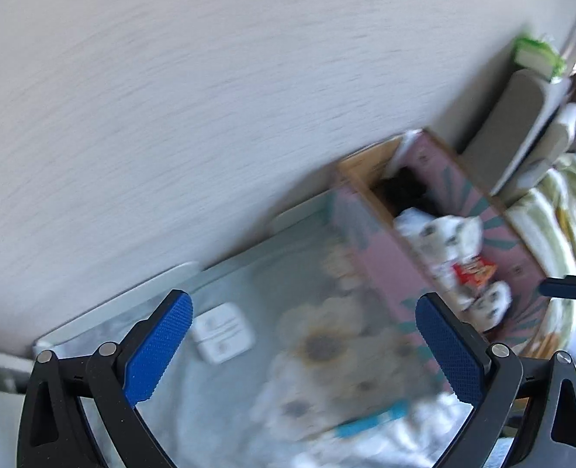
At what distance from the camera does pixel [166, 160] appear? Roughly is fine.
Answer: about 18 centimeters
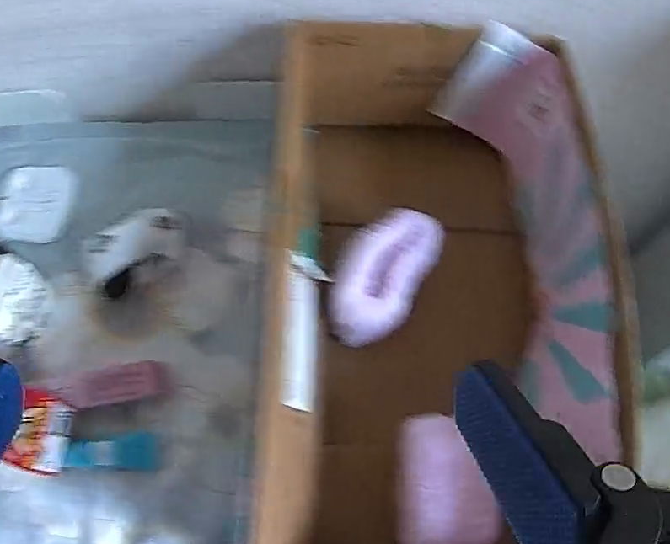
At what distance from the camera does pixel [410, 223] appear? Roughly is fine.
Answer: about 29 centimeters
